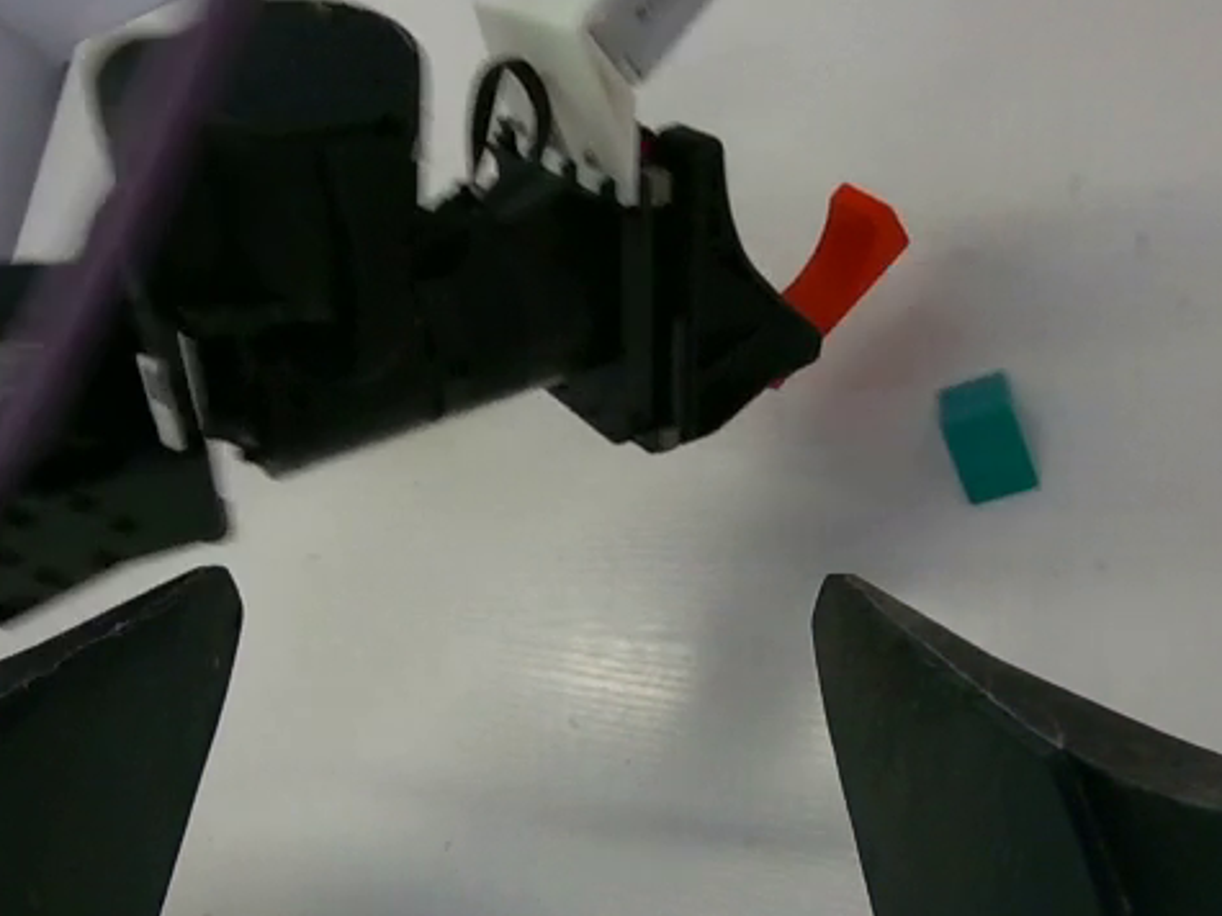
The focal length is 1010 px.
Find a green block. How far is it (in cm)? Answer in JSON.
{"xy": [981, 425], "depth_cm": 36.4}
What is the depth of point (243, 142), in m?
0.203
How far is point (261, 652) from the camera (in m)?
0.561
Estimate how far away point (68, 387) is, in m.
0.237
